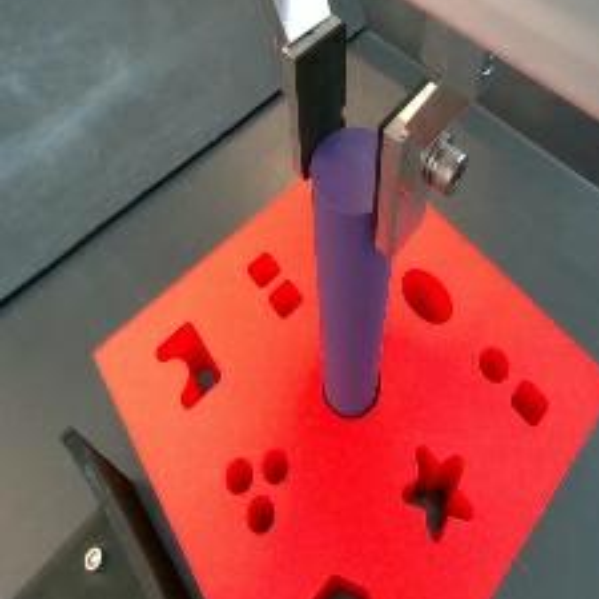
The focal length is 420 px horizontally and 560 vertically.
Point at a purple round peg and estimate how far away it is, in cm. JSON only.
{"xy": [352, 275], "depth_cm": 15.7}
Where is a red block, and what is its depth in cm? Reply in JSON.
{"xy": [278, 501], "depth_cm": 22.1}
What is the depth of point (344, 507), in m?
0.219
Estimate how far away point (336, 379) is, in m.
0.214
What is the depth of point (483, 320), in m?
0.268
